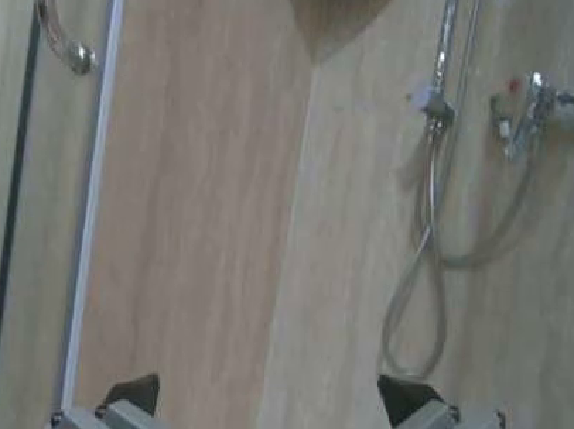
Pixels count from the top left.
How far off is the point at (518, 129) from whoever took this picture (inches)? Roughly is fine.
Answer: 35
depth of the point at (523, 113)
Answer in inches. Roughly is fine.
Answer: 33
From this vantage point, how far off is the point at (28, 295) (inches)? Roughly is fine.
Answer: 30
The point at (187, 65) vs the point at (24, 414), which is nearer the lens?
Answer: point at (24, 414)
Looking at this photo, what's the depth of the point at (406, 266) (inches)? Roughly is fine.
Answer: 41
Give the 3D distance separating the point at (28, 295) and the point at (523, 113). Answer in inches. Roughly is fine.
Answer: 35
is the point at (215, 50) closer than 20 inches to the camera
Answer yes or no.
Answer: No
